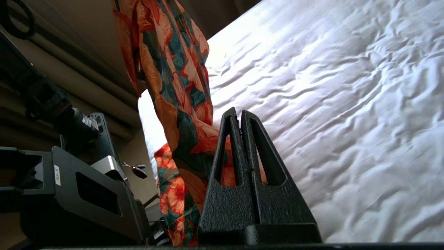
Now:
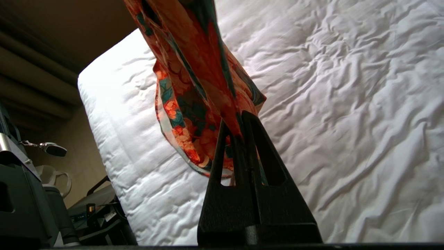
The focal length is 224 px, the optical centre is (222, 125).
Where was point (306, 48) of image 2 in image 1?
[367, 57]
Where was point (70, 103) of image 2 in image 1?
[132, 125]
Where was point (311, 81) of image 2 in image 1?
[375, 91]
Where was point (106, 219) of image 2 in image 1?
[154, 237]
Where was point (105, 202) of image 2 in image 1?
[155, 219]
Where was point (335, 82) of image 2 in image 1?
[408, 90]
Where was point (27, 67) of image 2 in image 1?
[102, 93]
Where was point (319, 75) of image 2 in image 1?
[385, 84]
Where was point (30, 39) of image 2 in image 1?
[106, 71]
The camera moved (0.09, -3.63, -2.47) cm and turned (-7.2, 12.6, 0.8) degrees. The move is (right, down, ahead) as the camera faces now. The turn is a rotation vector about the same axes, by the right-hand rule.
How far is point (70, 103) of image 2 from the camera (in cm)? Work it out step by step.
In image 1: (132, 125)
Lens distortion: small
With the camera's turn undone = (132, 125) rotated by (7.2, -12.6, -0.8) degrees = (67, 97)
Shift in y = 97 - 103 = -6 px, too small to triangulate
Estimated depth ≈ 155.0 cm
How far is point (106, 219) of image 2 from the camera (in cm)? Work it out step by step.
In image 1: (154, 237)
Lens distortion: small
With the camera's turn undone = (154, 237) rotated by (7.2, -12.6, -0.8) degrees = (103, 214)
Shift in y = 214 - 219 = -5 px, too small to triangulate
Estimated depth ≈ 99.3 cm
